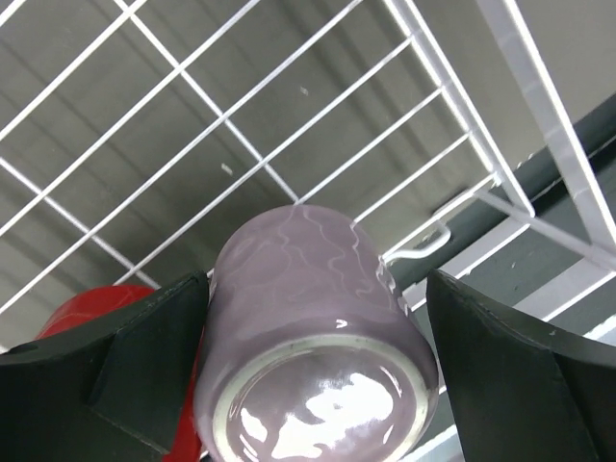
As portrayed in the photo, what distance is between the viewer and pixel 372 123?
0.713ft

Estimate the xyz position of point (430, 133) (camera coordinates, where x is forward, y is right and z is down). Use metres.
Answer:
(0.224, 0.070, -0.059)

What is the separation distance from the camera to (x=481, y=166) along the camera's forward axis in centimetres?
23.6

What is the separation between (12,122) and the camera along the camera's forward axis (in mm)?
193

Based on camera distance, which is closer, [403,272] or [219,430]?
[219,430]

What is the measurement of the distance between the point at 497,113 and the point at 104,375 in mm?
236

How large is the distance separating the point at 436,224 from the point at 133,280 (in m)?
0.20

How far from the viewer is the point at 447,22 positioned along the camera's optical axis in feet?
0.66

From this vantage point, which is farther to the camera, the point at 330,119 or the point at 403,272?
the point at 403,272

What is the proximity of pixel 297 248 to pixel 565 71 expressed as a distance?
20.3 centimetres

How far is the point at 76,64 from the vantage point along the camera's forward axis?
187mm

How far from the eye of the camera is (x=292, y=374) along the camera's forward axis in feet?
0.37

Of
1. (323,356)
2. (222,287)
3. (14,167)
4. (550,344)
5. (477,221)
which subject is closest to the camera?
(550,344)

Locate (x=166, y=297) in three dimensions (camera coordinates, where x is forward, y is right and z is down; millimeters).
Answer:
(114, -45, 20)

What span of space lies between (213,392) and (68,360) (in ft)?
0.17

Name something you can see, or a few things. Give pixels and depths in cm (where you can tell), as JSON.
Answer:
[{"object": "mauve mug", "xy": [308, 328], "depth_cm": 10.8}, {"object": "red mug", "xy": [91, 313]}]

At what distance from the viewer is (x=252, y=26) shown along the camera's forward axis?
19.1 centimetres

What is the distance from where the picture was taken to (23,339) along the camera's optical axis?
0.782 feet
